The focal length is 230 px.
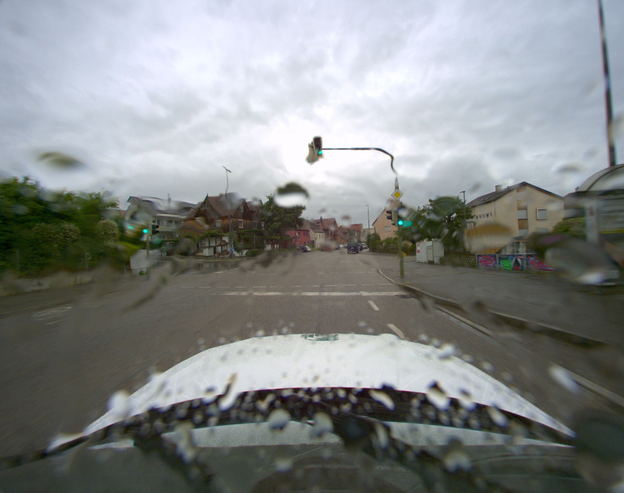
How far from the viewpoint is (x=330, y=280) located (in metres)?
10.3

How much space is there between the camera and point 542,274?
8.21 metres

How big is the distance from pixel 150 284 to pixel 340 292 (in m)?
8.16

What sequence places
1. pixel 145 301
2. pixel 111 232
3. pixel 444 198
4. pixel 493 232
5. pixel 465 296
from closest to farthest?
pixel 465 296 → pixel 145 301 → pixel 111 232 → pixel 444 198 → pixel 493 232

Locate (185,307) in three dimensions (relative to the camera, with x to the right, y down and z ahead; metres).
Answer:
(-3.41, 1.59, 6.06)

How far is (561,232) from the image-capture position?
8055mm

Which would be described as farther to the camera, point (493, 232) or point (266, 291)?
point (493, 232)

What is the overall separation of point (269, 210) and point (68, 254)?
2871cm

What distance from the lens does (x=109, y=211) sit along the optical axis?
14440mm

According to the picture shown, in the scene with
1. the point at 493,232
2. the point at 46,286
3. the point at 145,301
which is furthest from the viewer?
the point at 493,232

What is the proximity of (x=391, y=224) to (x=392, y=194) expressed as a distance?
43.2 metres

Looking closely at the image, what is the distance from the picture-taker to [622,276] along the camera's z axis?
535cm

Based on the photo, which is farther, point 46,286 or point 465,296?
point 46,286

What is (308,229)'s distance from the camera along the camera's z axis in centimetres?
6263

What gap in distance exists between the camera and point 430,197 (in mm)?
33367

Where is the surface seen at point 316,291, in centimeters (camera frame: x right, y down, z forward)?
(0, 156, 793)

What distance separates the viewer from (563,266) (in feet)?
25.8

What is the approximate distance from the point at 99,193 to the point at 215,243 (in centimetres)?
2351

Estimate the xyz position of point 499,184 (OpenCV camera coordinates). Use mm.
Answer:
(28357, -9303, 36217)

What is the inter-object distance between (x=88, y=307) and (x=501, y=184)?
47.0 m

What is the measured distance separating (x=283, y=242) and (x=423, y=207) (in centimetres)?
2874

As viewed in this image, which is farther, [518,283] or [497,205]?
[497,205]

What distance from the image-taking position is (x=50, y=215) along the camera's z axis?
999cm
